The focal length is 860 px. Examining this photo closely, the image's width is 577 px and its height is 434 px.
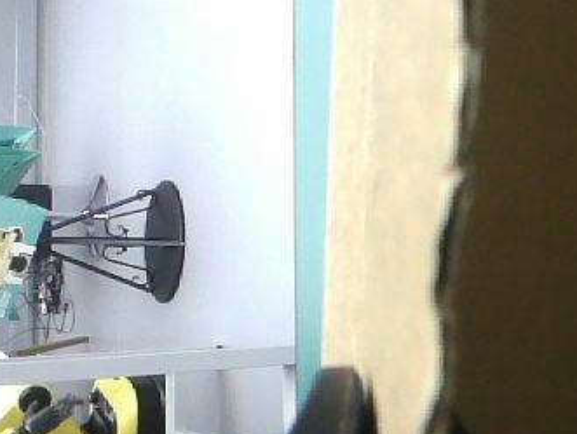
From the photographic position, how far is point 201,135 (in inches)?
131.90

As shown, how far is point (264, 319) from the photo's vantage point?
9.244 ft

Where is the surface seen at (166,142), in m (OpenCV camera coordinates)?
(-0.500, -0.311, 3.631)

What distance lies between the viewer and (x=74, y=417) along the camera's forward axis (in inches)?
135.03

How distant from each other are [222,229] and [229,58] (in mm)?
630

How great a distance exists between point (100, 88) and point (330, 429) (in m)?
4.452

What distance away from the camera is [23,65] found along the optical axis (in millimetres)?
5017

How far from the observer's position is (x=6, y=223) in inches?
140.23

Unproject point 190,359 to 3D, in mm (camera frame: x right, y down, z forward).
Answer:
(-248, 367, 2257)

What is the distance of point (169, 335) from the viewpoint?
11.338ft

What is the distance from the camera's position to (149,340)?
3640mm

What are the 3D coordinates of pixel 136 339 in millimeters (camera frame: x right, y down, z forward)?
(-637, 518, 3754)

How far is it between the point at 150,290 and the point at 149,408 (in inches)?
20.97

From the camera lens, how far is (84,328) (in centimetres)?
433.2

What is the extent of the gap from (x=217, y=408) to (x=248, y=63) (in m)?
1.226

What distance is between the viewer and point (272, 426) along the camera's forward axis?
2758 millimetres
